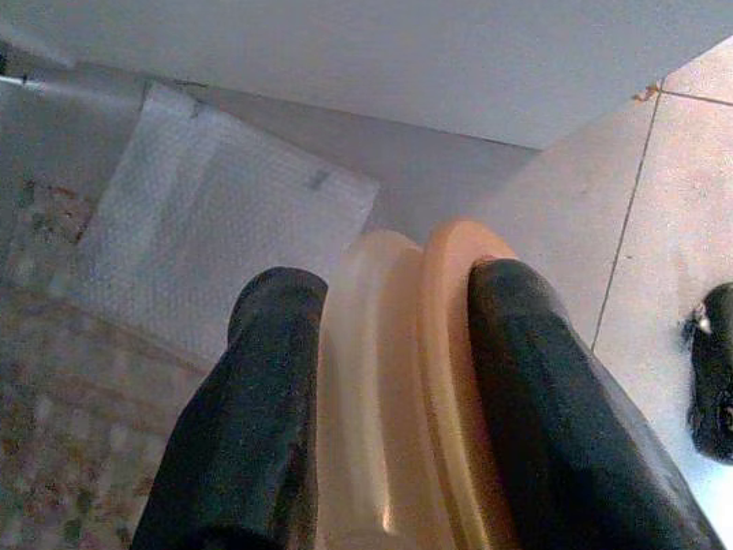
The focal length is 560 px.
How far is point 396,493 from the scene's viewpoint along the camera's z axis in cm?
6.4

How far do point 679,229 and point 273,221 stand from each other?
46.1cm

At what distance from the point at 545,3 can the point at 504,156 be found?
37.4 centimetres

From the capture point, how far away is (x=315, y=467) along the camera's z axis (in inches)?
2.64

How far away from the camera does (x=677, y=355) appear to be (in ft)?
2.041

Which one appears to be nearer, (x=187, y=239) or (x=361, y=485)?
(x=361, y=485)

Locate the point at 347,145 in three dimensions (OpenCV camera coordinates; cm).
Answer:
(-2.2, -15.2, 64.0)

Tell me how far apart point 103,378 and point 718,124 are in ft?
2.576

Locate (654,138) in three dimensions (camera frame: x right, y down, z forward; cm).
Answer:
(32.1, -15.2, 61.1)

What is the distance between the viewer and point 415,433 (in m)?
0.068

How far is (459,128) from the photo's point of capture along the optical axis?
23.78 inches

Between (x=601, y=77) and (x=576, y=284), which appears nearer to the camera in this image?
(x=601, y=77)

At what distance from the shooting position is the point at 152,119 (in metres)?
0.657

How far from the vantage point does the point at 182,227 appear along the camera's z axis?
66.1 centimetres

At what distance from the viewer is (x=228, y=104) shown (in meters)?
0.649

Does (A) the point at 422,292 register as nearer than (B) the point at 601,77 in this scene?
Yes

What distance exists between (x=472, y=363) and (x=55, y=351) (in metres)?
0.747

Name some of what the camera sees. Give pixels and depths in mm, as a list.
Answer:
- orange lid (441, 401): 68 mm
